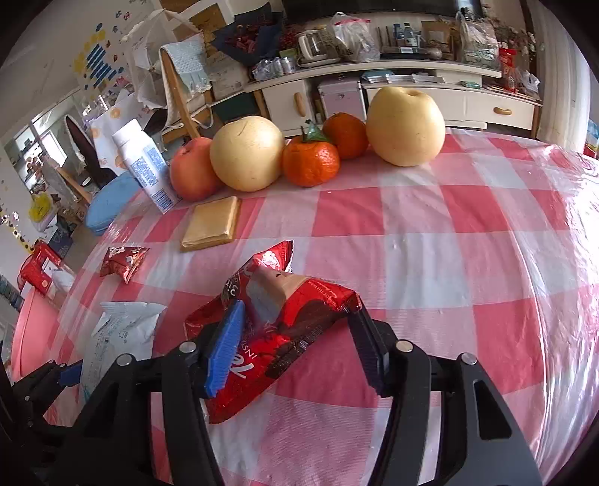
Q1. Could you estimate how far the point at (255,395) is from the camera?
A1. ~100mm

Q2. Where along the depth axis is the point at (295,194), counting from the camera?
A2. ~213mm

Q3. How much is the distance from the point at (108,243) to the point at (295,194)?
A3. ~333mm

Q4. How far away from the viewer does the point at (171,328) sit?
A4. ~151mm

Q5. Please tell me the depth of the point at (192,241) as seen from the camera.
A5. ~198mm

Q6. What's the range from the camera to the point at (389,136)?
A6. ~174mm

Q7. How far does the point at (108,243) lie from the point of view of this shot?
A7. ~294mm

Q8. how far apart the point at (192,241) and the point at (200,184)
A8. ~75mm

